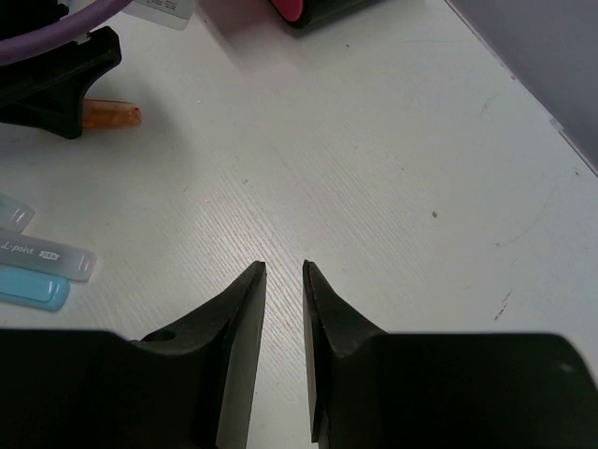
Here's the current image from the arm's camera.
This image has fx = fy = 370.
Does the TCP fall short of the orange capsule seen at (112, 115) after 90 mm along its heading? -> yep
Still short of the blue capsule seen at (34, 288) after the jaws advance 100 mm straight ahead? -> nope
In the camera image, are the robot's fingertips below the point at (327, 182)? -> Yep.
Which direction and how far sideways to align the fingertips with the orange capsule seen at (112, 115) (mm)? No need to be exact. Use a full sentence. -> Measured left/right from the fingertips, the orange capsule seen at (112, 115) sits 154 mm to the left.
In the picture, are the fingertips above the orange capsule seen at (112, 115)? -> Nope.
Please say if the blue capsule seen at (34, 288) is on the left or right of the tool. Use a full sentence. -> Relative to the gripper, the blue capsule seen at (34, 288) is on the left.
